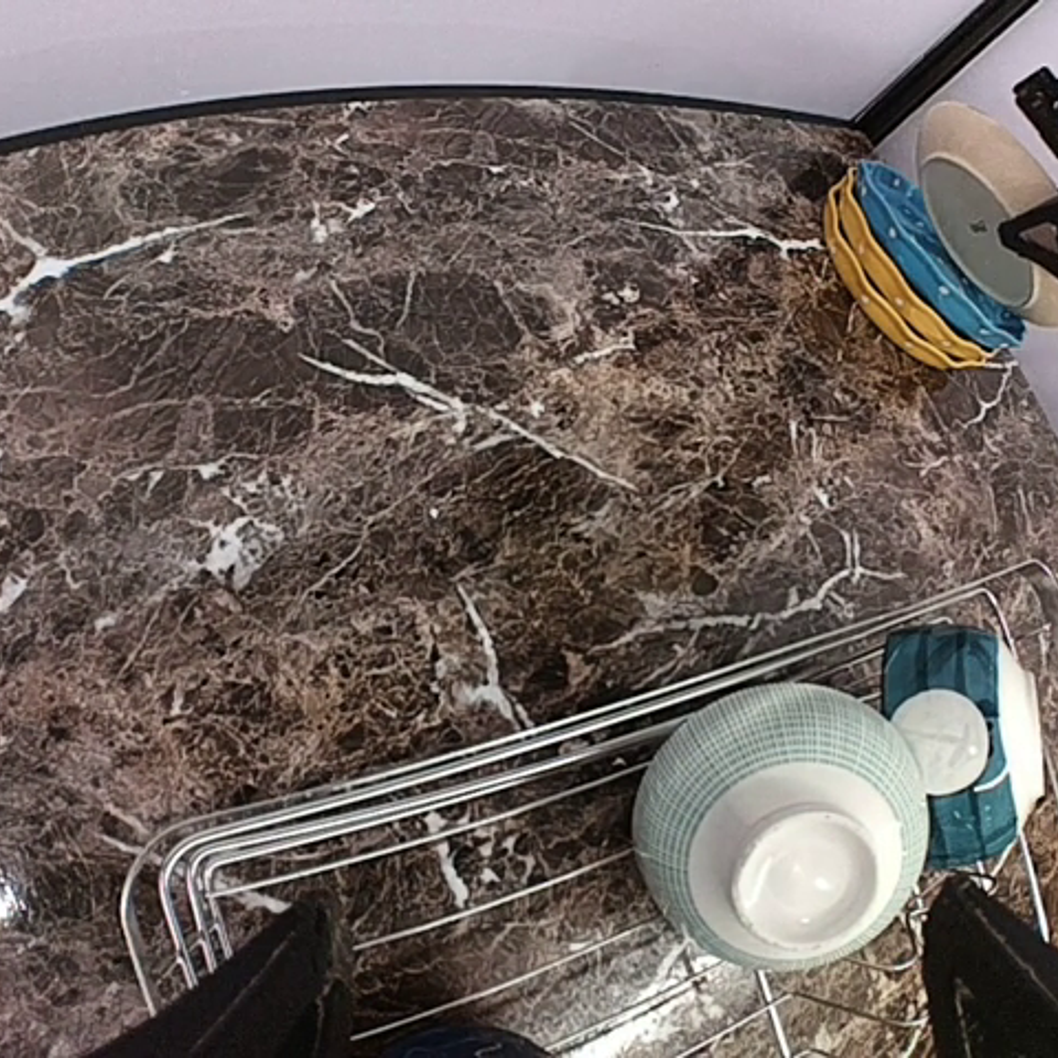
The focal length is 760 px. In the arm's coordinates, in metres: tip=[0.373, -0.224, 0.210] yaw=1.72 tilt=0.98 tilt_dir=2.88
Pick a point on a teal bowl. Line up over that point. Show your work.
Teal bowl: at (781, 821)
Going straight down, the gripper lands at: (366, 884)
Gap right in the picture ≈ 0.100 m
Gap up in the picture ≈ 0.022 m
Picture right, in the arm's axes = (cos(yaw), sin(yaw)) = (cos(1.72), sin(1.72)) = (-0.149, 0.989)
Picture up, in the arm's axes = (-sin(yaw), cos(yaw)) = (-0.989, -0.149)
Move = gap right × picture right + gap up × picture up = 0.100 × (-0.149, 0.989) + 0.022 × (-0.989, -0.149) = (-0.037, 0.096) m
Goal = tip + move = (0.373, -0.224) + (-0.037, 0.096) = (0.336, -0.128) m
Length of the move = √((-0.037)² + 0.096²) = 0.103 m
Lined up before moving (within 0.02 m)? 0.103 ≥ 0.02, so no
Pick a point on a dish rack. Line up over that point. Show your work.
Dish rack: at (532, 935)
Going straight down, the gripper lands at: (366, 884)
Gap right in the picture ≈ 0.067 m
Gap up in the picture ≈ -0.018 m
Picture right, in the arm's axes = (cos(yaw), sin(yaw)) = (cos(1.72), sin(1.72)) = (-0.149, 0.989)
Picture up, in the arm's axes = (-sin(yaw), cos(yaw)) = (-0.989, -0.149)
Move = gap right × picture right + gap up × picture up = 0.067 × (-0.149, 0.989) + (-0.018) × (-0.989, -0.149) = (0.008, 0.069) m
Goal = tip + move = (0.373, -0.224) + (0.008, 0.069) = (0.381, -0.155) m
Length of the move = √(0.008² + 0.069²) = 0.069 m
Lined up before moving (within 0.02 m)? 0.069 ≥ 0.02, so no
